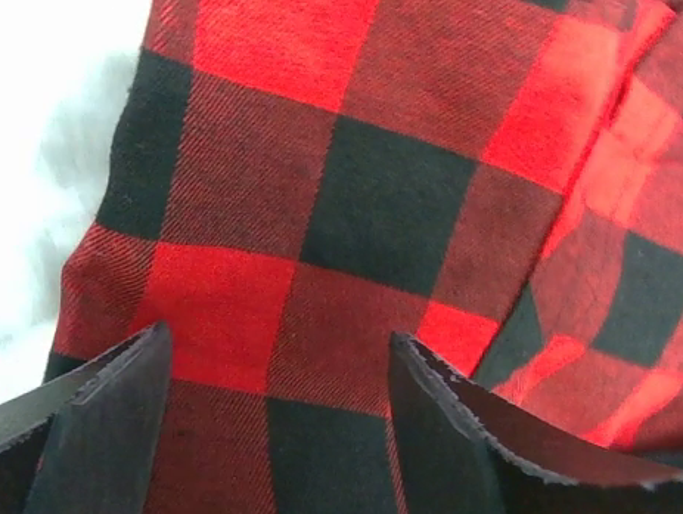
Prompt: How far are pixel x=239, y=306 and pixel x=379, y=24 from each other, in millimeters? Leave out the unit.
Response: 80

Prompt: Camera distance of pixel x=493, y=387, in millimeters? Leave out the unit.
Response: 182

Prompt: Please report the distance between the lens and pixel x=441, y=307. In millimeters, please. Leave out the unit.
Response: 171

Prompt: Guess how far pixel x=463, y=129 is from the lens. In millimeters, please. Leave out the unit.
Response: 163

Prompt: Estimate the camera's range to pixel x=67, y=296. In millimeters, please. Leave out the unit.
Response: 137

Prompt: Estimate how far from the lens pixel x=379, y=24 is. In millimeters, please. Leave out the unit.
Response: 148

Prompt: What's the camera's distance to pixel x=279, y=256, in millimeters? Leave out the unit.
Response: 152

